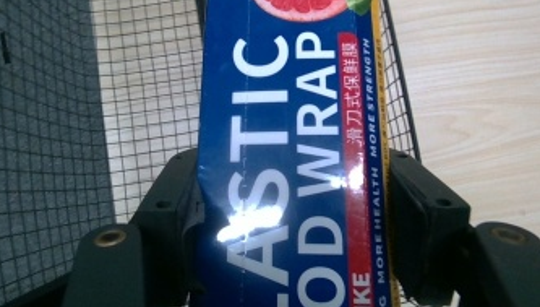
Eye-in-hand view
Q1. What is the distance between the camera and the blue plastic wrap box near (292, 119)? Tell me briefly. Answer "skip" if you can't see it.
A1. Estimated at 8.8 centimetres.

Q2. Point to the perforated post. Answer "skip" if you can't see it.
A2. skip

